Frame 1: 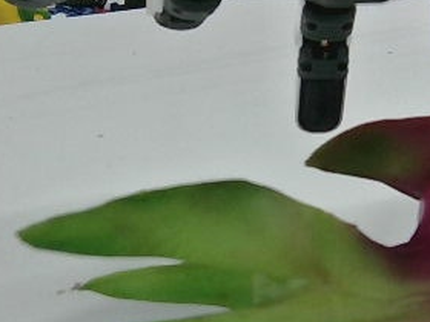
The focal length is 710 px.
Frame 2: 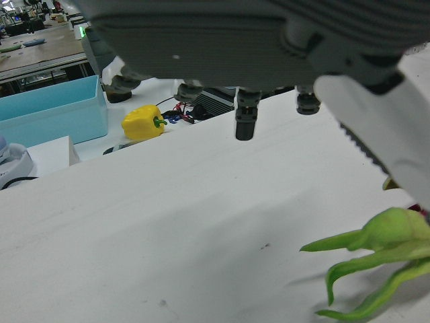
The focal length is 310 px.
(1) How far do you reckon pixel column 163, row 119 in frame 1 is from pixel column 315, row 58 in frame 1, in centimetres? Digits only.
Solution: 22.5
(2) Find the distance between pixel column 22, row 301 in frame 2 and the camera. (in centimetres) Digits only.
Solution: 27.2
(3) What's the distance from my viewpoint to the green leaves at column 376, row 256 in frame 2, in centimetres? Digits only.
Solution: 20.4
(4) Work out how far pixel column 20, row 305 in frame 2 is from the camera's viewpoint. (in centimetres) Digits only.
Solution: 26.9
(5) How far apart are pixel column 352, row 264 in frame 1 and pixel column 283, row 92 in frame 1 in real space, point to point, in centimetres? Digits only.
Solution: 24.8
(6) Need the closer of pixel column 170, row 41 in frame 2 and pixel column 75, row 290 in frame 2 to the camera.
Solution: pixel column 170, row 41 in frame 2
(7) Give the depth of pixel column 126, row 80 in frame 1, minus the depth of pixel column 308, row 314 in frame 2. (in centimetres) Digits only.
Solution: 20.2
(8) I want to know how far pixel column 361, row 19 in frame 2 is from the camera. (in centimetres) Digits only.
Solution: 6.6
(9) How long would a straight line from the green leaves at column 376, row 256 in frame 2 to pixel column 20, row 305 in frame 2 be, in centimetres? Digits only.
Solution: 29.0
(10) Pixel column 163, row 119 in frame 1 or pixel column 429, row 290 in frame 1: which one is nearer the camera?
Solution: pixel column 429, row 290 in frame 1
